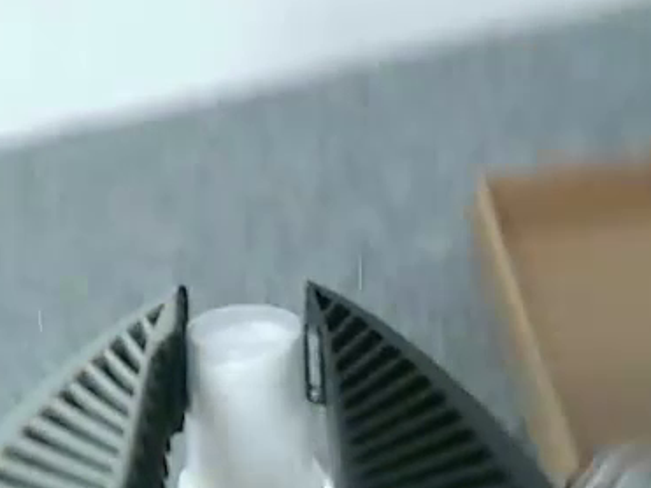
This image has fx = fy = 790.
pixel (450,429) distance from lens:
98 mm.
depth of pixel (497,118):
504 mm.
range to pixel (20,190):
487 mm.
